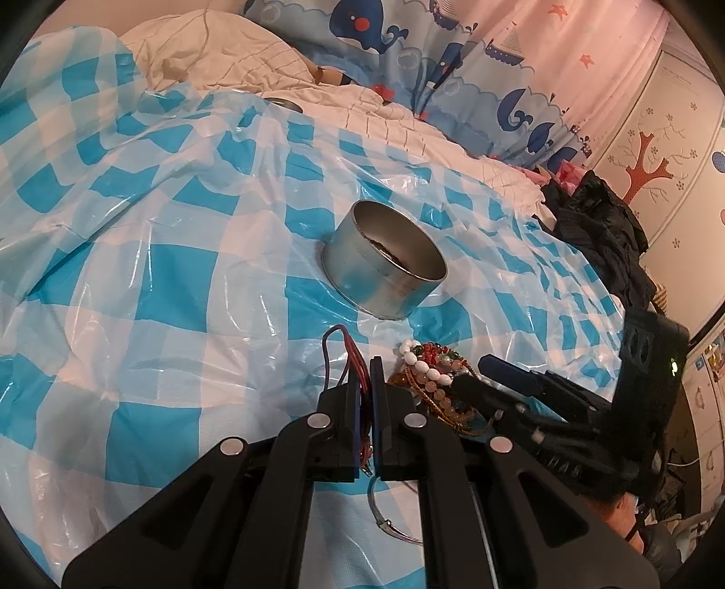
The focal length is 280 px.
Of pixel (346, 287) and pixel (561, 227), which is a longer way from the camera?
pixel (561, 227)

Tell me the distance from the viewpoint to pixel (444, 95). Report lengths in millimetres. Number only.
799

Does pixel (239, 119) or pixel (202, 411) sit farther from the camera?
pixel (239, 119)

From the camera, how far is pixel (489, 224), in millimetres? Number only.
496

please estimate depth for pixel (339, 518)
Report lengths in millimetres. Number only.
104

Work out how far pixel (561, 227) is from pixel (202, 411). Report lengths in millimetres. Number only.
1024

